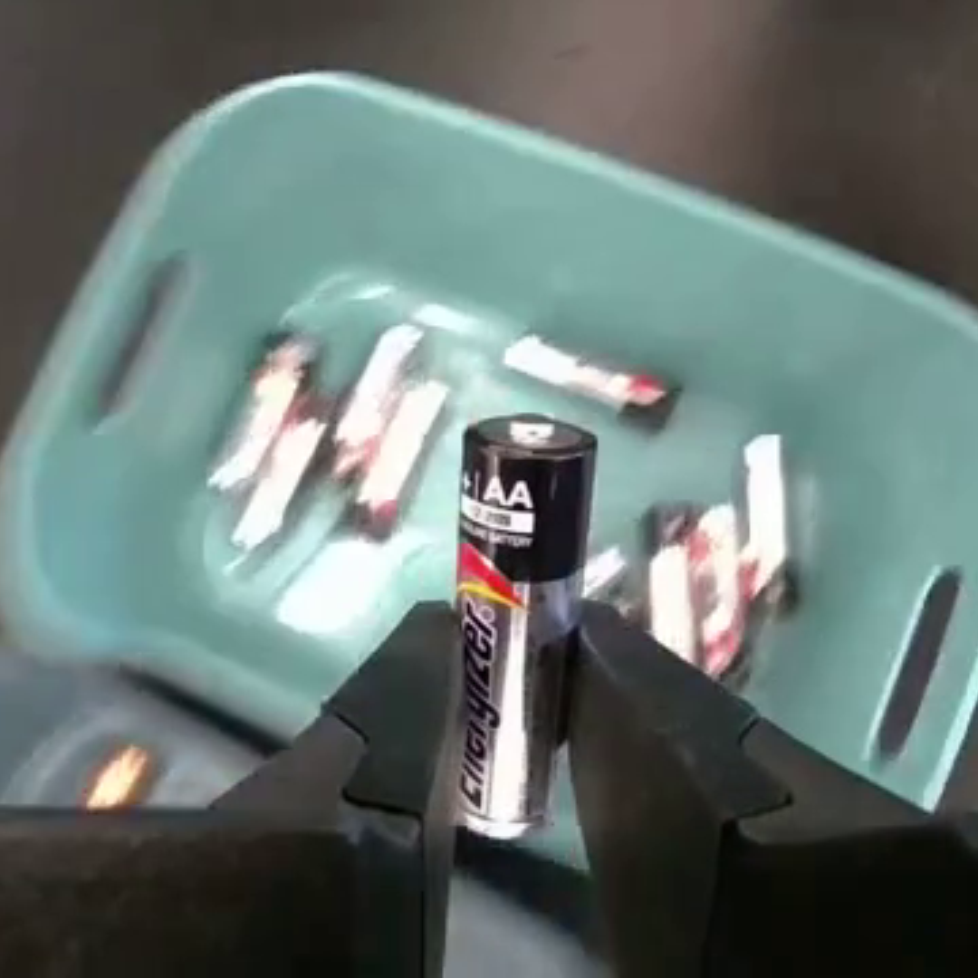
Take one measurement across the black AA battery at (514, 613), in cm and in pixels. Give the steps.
Actual size ≈ 5.1 cm
Edges: (494, 838), (533, 416)
Size in pixels = √((533 − 494)² + (838 − 416)²) = 424 px
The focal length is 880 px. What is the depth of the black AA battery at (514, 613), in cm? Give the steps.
Distance from the camera = focal length × actual size / size in pixels = 880 × 5.1 / 424 = 10.6 cm
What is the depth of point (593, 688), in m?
0.09
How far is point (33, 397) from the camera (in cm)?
28.2
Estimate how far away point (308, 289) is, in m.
0.27
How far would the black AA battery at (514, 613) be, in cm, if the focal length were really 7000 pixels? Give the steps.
Distance from the camera = focal length × actual size / size in pixels = 7000 × 5.1 / 424 = 84.2 cm
